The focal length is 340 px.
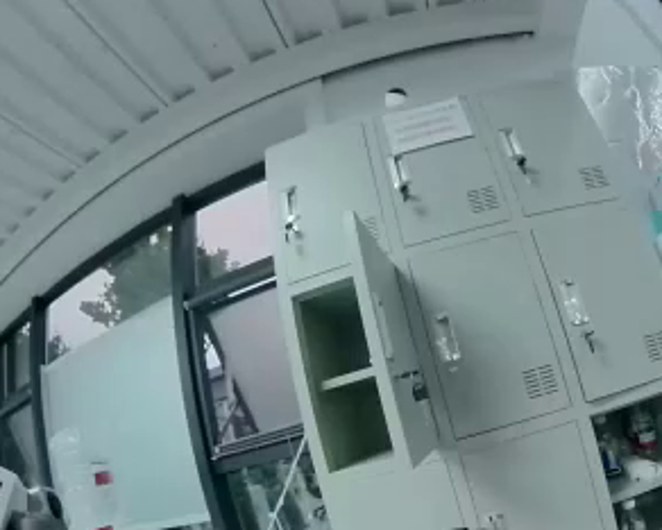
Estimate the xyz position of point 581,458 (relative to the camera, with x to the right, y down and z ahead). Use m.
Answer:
(0.493, 0.386, 0.494)

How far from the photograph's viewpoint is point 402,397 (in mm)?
476

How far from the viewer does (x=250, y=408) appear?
1779 mm

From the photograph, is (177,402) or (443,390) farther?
(177,402)

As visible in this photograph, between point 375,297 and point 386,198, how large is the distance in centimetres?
41.3

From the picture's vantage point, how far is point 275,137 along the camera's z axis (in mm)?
2104

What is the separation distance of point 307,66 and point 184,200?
107.4cm

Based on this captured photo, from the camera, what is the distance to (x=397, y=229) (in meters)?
0.851

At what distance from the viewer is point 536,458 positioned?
1.753 feet

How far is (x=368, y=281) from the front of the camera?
0.555 m

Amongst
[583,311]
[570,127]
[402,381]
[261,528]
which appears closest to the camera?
[402,381]

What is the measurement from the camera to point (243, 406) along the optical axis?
179.2 cm

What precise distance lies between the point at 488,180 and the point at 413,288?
340 mm

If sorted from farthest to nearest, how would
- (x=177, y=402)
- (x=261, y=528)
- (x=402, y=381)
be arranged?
(x=177, y=402) > (x=261, y=528) > (x=402, y=381)

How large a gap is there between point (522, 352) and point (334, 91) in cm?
168.3

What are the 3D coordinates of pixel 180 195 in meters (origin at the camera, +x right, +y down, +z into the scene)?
(-0.956, -0.451, 2.336)

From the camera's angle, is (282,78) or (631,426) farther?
(282,78)

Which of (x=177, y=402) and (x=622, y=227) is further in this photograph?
(x=177, y=402)

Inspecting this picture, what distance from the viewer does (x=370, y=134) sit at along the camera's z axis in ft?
3.277

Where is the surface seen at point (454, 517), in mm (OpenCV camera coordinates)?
(224, 521, 556)

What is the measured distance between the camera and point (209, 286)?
6.535ft

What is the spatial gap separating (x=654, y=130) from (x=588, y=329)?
75.8 centimetres

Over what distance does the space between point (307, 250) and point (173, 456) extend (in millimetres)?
1593
